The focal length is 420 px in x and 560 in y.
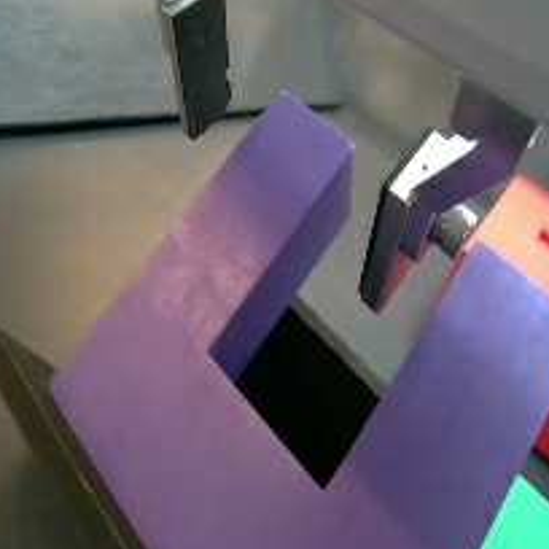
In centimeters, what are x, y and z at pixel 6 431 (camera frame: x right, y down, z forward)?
(-8.7, 3.8, 13.3)

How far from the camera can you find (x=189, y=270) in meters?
0.120

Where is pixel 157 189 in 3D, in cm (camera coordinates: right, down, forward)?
(-7.4, -4.0, 26.4)

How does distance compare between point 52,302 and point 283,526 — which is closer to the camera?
point 283,526

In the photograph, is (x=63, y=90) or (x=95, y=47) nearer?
(x=63, y=90)

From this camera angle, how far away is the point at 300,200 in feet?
0.405

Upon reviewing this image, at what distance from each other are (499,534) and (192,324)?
0.374ft

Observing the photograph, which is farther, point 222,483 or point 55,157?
point 55,157

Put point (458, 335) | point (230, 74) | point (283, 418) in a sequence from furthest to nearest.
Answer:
point (230, 74), point (283, 418), point (458, 335)

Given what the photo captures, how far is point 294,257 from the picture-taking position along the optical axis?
0.130 m

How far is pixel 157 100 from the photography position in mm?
321

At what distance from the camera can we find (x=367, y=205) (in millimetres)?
374

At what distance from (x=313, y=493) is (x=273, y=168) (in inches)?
2.78

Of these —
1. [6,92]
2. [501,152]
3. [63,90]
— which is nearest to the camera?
[501,152]

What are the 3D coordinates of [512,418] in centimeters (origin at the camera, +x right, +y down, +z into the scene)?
(5.4, 2.5, 9.7)

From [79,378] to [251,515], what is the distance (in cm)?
5.5

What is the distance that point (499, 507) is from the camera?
91 millimetres

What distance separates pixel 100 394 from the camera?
0.110 meters

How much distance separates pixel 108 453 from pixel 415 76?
0.503 metres

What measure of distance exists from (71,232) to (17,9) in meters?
0.124

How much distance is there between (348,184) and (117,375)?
0.083 meters

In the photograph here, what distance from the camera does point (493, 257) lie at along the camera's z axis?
0.367 ft

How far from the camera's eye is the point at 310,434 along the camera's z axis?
0.151m
